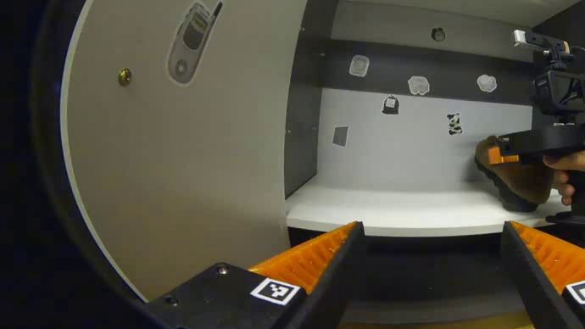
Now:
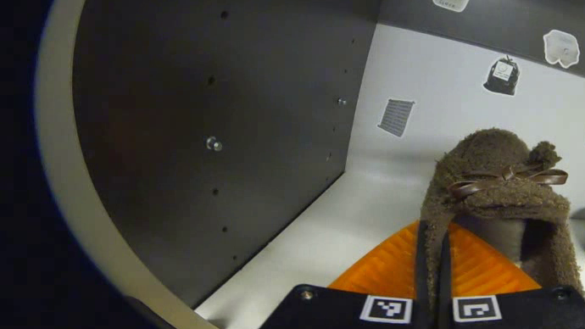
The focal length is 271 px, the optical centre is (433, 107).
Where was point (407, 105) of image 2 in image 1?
[345, 129]
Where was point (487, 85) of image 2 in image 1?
[383, 111]
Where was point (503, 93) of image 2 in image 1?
[392, 114]
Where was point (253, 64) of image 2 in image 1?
[295, 105]
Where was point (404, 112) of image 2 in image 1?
[344, 132]
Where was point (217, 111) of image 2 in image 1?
[288, 119]
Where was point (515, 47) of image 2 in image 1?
[395, 89]
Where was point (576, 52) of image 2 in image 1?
[427, 86]
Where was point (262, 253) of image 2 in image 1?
[292, 195]
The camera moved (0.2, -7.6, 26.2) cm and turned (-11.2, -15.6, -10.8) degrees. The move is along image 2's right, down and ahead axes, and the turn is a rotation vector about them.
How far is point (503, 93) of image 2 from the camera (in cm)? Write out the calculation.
In image 1: (392, 114)
Lens distortion: small
With the camera's turn undone = (392, 114) rotated by (11.2, 15.6, 10.8) degrees = (470, 60)
Shift in x = 470 - 503 = -33 px
Pixels from centre = 470 - 433 = 37 px
Depth = (focal length * move right - pixels from centre * move ahead) / shift = (271 * 0.2 - 37 * 26.2) / (-33) = (54.2 - 969.4) / (-33) = -915.2 / (-33) = 27.7 cm
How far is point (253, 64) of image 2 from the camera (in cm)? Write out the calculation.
In image 1: (295, 105)
Lens distortion: too large to triangulate
Depth by eye ≈ 10.6 cm
